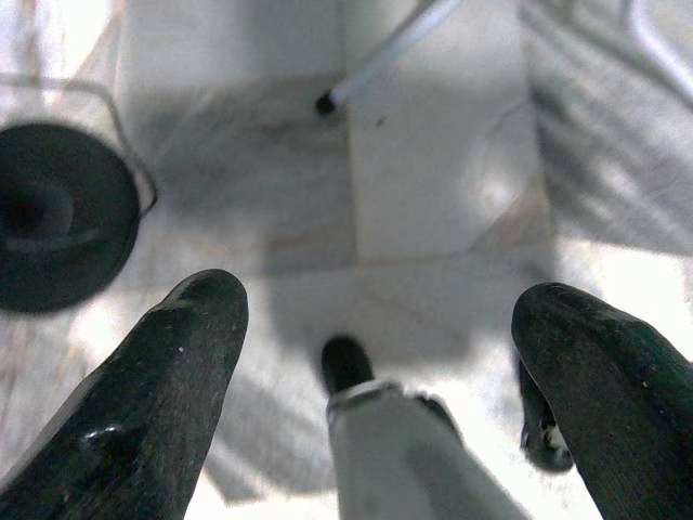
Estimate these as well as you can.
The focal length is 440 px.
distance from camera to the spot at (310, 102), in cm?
67.6cm

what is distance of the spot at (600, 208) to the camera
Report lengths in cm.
67.9cm

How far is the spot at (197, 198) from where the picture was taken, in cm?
66.3cm

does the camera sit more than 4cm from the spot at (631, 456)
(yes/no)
yes

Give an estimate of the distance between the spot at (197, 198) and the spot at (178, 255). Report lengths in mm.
89mm

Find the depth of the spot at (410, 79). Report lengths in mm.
685mm

